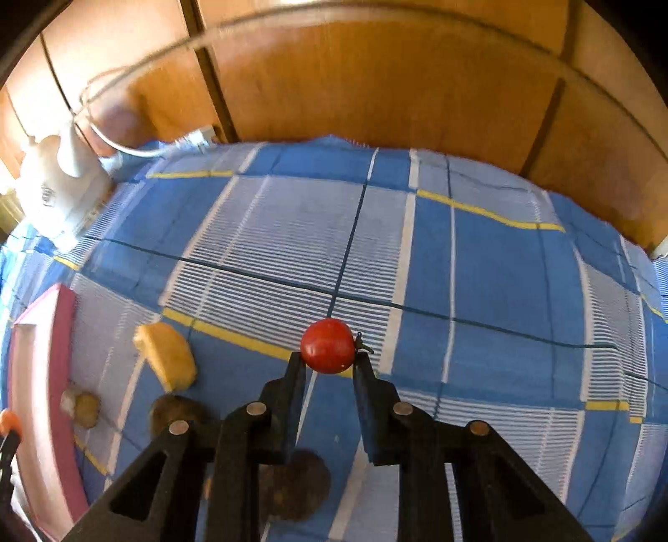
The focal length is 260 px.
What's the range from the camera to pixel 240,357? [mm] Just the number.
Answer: 155
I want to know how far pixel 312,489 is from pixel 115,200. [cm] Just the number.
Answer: 41.3
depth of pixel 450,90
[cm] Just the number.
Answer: 17.2
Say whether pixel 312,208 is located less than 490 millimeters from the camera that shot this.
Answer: yes
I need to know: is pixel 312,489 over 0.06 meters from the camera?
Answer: yes
